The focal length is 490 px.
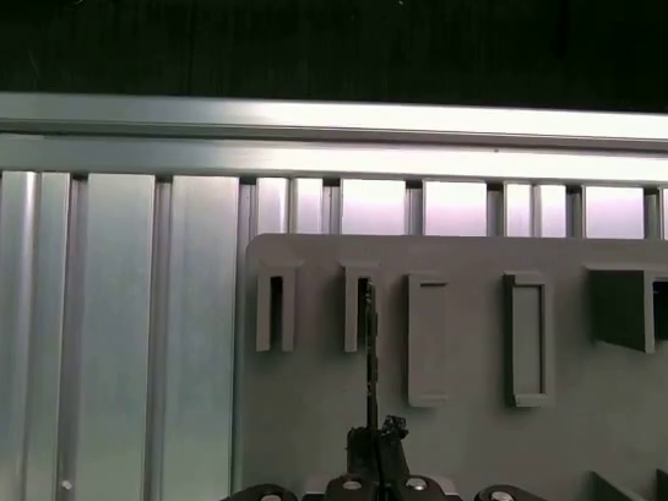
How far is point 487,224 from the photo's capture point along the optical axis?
235 millimetres

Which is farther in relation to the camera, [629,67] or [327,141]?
[629,67]

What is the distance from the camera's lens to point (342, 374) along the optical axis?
221mm

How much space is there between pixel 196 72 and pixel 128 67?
5.77 inches

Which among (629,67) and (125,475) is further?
(629,67)

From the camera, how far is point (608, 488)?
210 millimetres

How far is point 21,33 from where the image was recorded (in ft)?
3.371

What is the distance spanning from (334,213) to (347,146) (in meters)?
0.033

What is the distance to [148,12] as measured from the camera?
1034 mm

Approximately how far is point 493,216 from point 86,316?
19.8 centimetres

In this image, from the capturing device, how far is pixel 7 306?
0.223 meters

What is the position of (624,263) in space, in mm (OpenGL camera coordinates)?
(138, -6, -228)

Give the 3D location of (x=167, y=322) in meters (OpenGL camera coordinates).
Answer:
(-0.077, -0.033, -0.225)

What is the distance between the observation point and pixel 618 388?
0.737 feet

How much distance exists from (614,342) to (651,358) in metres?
0.035

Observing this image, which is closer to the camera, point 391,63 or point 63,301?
point 63,301

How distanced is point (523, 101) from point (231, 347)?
1.031 meters

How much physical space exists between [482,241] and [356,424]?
102 millimetres

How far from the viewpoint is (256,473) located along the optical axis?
22.0 cm

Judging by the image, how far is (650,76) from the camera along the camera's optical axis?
1085 millimetres

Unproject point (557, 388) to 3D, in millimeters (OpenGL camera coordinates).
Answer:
(103, -64, -224)
